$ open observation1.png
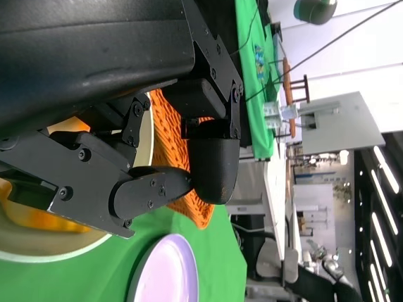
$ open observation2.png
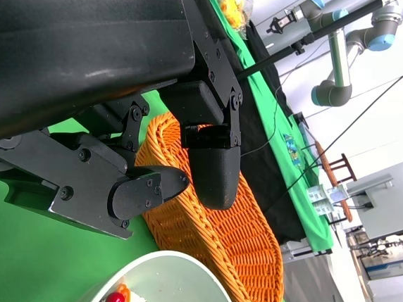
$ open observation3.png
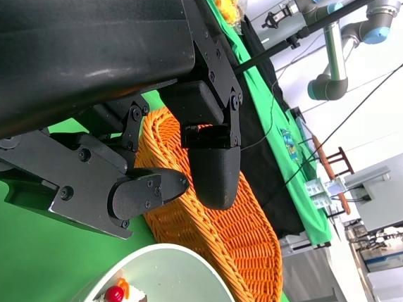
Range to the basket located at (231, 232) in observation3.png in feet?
1.5 ft, roughly.
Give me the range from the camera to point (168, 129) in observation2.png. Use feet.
It's 1.2 ft away.
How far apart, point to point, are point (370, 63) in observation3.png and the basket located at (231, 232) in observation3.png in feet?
Close to 5.7 ft.
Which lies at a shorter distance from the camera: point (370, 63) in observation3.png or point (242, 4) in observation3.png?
Point (242, 4) in observation3.png.
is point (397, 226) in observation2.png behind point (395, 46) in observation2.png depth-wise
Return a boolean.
False
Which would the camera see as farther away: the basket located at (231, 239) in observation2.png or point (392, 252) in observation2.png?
That would be point (392, 252) in observation2.png.
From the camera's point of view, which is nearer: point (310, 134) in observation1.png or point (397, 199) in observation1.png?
It's point (310, 134) in observation1.png.
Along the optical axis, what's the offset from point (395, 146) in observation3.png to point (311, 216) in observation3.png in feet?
-2.9 ft.
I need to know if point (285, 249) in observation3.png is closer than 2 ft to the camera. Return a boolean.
False
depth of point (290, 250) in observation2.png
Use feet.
3.6 ft.
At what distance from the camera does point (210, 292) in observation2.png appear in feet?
I'd estimate 0.8 ft.
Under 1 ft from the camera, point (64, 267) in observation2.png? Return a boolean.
True
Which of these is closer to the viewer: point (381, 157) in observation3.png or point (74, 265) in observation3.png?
That would be point (74, 265) in observation3.png.
